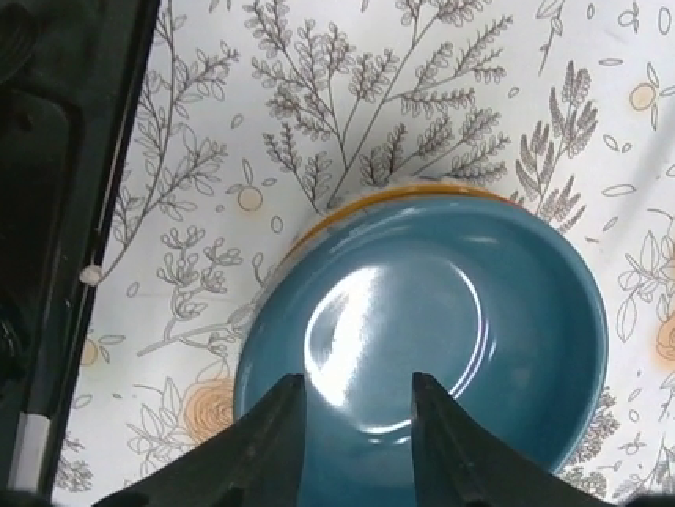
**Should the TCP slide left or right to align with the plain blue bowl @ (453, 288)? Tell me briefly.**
Right, judging by the image.

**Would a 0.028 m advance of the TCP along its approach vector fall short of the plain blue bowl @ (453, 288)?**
Yep.

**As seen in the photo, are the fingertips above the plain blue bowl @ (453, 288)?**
Nope.

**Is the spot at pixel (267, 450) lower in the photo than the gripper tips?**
Yep.

